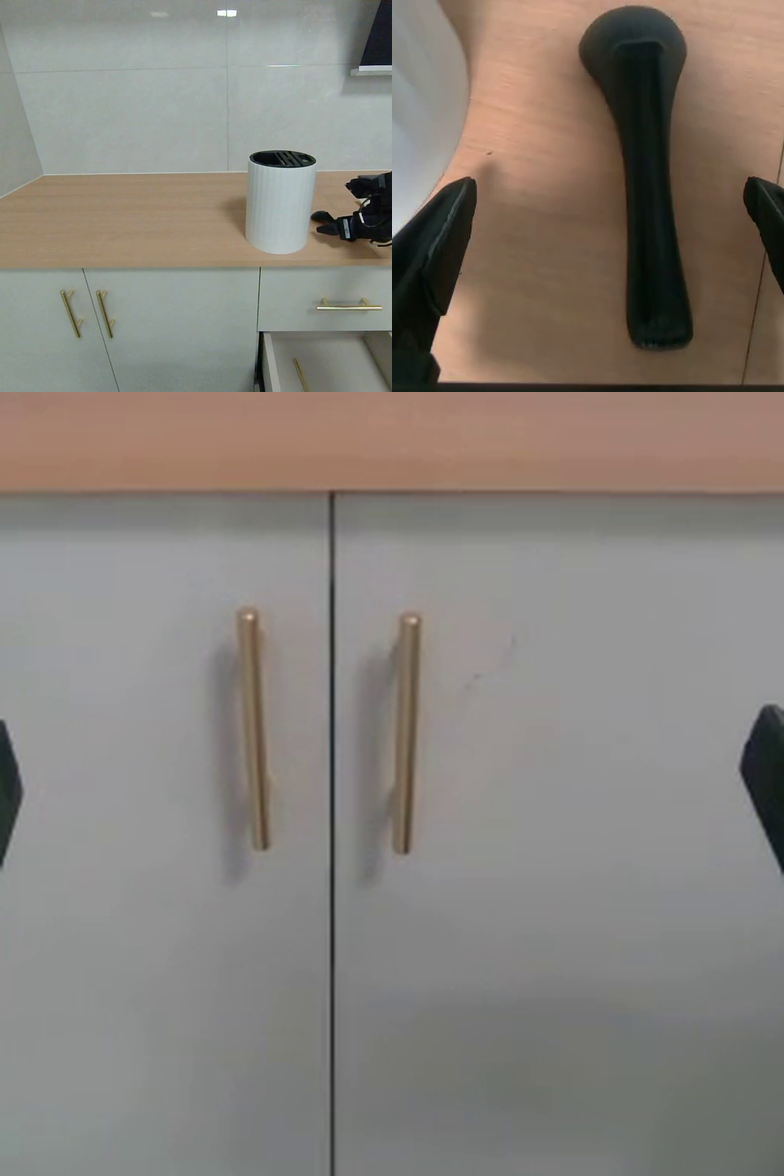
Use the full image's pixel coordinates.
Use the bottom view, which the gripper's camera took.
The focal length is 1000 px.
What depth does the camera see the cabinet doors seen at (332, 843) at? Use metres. 0.603m, roughly.
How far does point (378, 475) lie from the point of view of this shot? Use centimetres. That's 46.5cm.
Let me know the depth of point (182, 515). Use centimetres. About 47.8cm.
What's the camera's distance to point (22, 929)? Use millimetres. Its depth is about 641mm.
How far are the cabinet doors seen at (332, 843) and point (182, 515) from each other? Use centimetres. Just about 21.7cm.
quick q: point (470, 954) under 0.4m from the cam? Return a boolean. False
